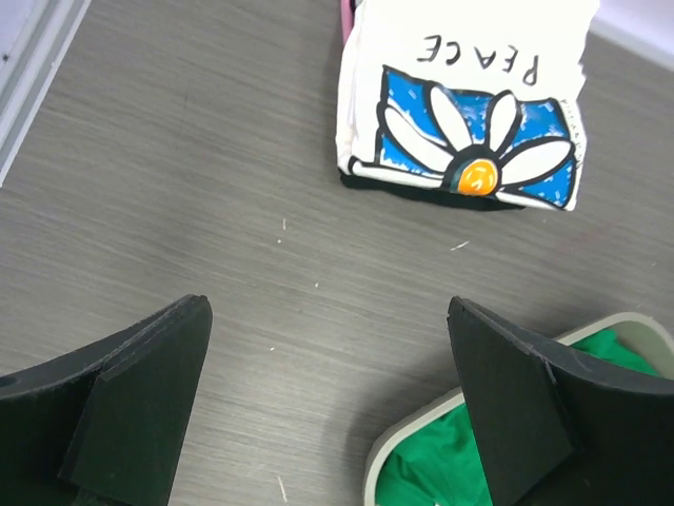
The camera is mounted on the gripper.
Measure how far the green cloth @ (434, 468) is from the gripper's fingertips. 30.4 cm
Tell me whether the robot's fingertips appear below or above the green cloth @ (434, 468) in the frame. above
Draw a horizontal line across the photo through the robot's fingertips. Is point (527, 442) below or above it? below
